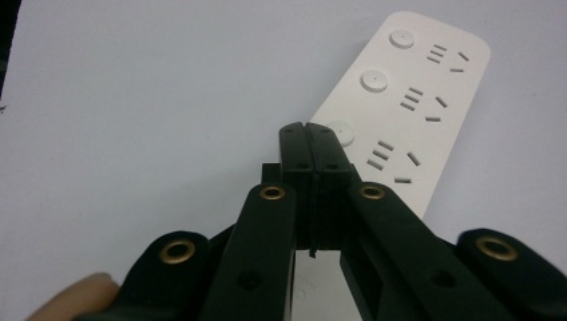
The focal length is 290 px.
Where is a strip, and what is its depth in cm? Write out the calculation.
Pixel: (401, 114)
Edge pixels: (339, 80), (459, 131)
Apparent size = sqrt((459 - 339)^2 + (131 - 80)^2) = 130 px
Actual size ≈ 6.9 cm
Distance from the camera = focal length * actual size / apparent size = 290 * 6.9 / 130 = 15.4 cm
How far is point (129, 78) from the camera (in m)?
0.211
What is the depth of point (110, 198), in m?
0.162
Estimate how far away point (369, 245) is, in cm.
6.5
